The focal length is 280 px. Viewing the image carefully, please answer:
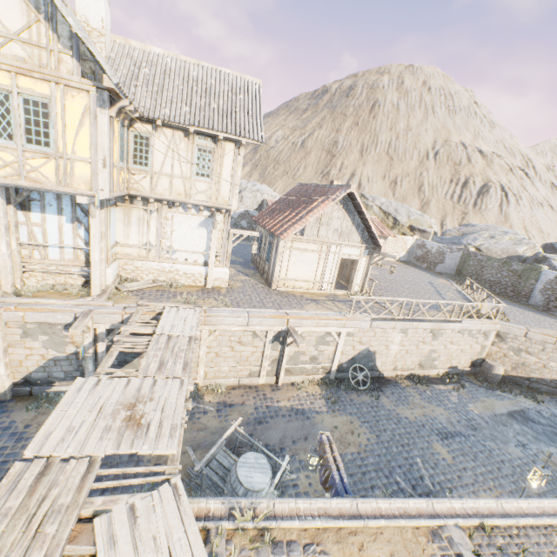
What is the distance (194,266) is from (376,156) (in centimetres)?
6138

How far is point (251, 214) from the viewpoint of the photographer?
1156 inches

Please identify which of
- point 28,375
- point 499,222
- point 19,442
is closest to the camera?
point 19,442

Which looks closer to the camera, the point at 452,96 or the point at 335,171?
the point at 335,171

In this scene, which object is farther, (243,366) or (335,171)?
(335,171)

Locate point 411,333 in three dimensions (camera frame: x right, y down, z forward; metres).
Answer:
(6.95, 2.89, 14.59)

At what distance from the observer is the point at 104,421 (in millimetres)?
5449

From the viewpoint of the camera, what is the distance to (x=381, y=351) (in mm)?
14383

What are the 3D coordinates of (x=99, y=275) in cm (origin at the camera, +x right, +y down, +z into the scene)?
(-675, -11, 1051)

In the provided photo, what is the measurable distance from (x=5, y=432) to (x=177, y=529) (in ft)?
27.4

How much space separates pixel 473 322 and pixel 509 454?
6.66 m

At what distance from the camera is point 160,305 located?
10.7m

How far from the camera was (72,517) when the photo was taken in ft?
12.7

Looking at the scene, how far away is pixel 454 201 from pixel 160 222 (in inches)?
2198

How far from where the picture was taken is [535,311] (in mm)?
20875

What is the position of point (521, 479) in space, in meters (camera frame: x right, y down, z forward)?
(8.87, 7.32, 10.16)

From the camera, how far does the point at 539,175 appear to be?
6669cm

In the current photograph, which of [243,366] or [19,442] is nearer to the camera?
[19,442]

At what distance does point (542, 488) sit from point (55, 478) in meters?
14.7

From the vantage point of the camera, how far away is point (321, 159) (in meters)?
64.6

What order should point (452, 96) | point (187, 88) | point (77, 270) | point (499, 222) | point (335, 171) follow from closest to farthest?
point (77, 270)
point (187, 88)
point (499, 222)
point (335, 171)
point (452, 96)

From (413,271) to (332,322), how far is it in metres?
19.4

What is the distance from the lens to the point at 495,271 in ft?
81.7
